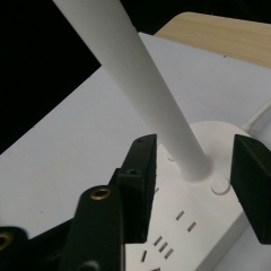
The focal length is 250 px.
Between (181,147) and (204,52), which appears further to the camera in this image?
(204,52)

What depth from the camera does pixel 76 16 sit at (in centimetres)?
9.8

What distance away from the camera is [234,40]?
34.1cm

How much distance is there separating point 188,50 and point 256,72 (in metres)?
0.119

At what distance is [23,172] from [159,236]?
0.260 meters

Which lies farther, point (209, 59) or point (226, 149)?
point (209, 59)

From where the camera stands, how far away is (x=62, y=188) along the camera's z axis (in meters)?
0.309

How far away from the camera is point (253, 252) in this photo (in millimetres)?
166

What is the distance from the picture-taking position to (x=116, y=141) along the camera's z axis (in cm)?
30.8

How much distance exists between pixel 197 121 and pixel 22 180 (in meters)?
0.254

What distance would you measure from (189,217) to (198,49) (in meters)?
0.247

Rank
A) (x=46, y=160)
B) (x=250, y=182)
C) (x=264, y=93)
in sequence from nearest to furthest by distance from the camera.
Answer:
(x=250, y=182) → (x=264, y=93) → (x=46, y=160)

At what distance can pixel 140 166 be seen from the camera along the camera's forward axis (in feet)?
0.257

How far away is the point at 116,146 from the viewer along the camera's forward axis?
0.304 m

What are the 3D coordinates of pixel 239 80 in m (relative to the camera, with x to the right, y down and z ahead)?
(0.118, -0.062, 0.264)

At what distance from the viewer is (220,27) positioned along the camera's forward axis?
1.223 ft

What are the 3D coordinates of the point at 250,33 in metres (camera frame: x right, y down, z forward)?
(0.164, -0.148, 0.333)
